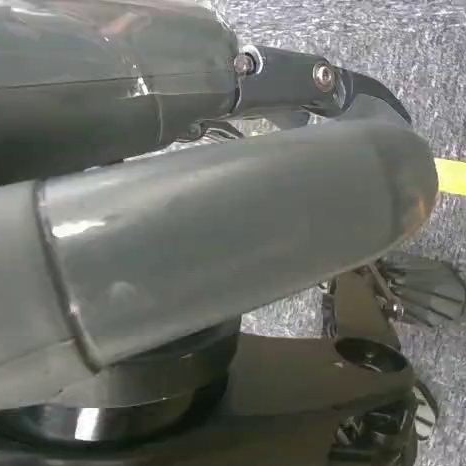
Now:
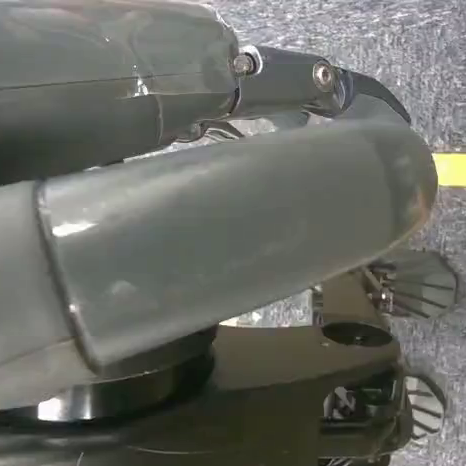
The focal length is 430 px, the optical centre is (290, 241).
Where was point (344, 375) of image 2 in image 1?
[356, 405]
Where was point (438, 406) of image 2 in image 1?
[430, 415]
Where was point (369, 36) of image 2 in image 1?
[408, 30]
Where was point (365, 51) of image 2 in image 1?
[402, 46]
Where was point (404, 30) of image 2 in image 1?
[446, 28]
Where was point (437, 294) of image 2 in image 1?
[444, 305]
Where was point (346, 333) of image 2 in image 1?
[358, 350]
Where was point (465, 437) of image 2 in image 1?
[453, 448]
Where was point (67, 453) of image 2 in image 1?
out of view
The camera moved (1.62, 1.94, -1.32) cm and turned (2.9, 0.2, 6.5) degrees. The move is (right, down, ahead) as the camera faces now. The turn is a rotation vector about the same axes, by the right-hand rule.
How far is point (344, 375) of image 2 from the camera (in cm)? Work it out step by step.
Same point in image 1: (356, 405)
Lens distortion: small
With the camera's turn undone = (356, 405) rotated by (-2.9, -0.2, -6.5) degrees = (376, 422)
Disparity in y = 422 - 375 = 47 px
Pixels from centre = 422 - 241 = 181 px
Depth = (focal length * move down - pixels from centre * move ahead) / disparity = (430 * 1.94 - 181 * (-1.32)) / 47 = (834.2 - (-238.92)) / 47 = 1073.12 / 47 = 22.8 cm
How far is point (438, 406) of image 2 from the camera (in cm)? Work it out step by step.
Same point in image 1: (430, 415)
Lens distortion: small
With the camera's turn undone = (430, 415) rotated by (-2.9, -0.2, -6.5) degrees = (452, 423)
Disparity in y = 423 - 406 = 17 px
Pixels from centre = 423 - 241 = 182 px
Depth = (focal length * move down - pixels from centre * move ahead) / disparity = (430 * 1.94 - 182 * (-1.32)) / 17 = (834.2 - (-240.24)) / 17 = 1074.44 / 17 = 63.2 cm
